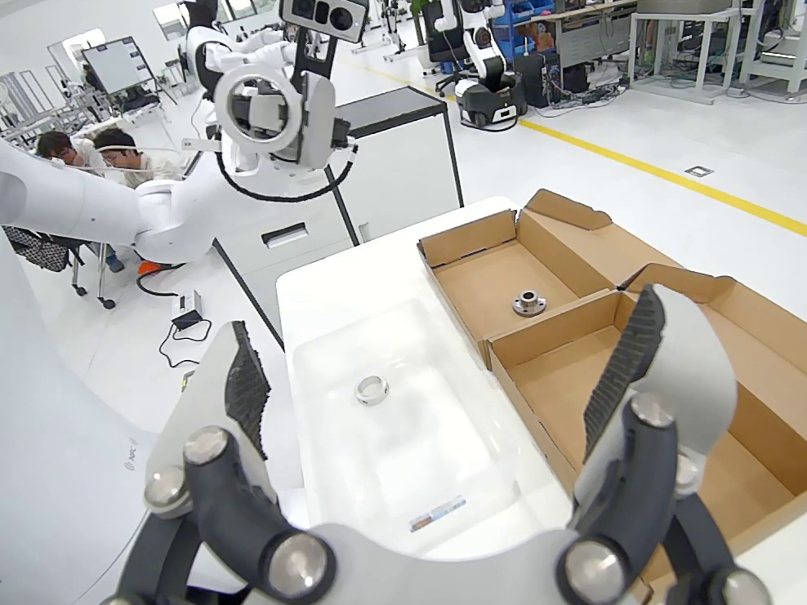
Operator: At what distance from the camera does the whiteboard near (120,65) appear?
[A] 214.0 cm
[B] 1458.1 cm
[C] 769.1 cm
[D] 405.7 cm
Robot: D
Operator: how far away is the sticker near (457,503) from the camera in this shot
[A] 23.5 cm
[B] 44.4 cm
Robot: B
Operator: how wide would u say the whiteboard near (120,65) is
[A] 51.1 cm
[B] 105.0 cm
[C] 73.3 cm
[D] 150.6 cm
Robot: A
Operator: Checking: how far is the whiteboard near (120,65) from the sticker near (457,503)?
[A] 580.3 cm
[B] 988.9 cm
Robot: A
